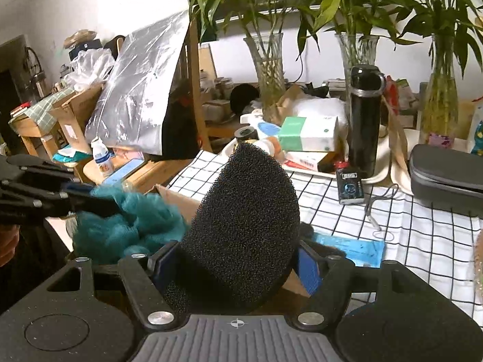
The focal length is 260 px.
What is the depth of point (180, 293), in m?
0.12
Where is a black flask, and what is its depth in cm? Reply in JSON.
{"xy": [365, 118], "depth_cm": 44.0}
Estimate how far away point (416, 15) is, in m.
0.35
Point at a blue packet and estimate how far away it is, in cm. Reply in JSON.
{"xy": [353, 247], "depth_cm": 37.1}
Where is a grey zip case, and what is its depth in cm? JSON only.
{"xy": [452, 179], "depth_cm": 33.6}
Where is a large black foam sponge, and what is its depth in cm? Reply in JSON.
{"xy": [247, 216], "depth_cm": 12.0}
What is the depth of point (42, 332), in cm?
3.9
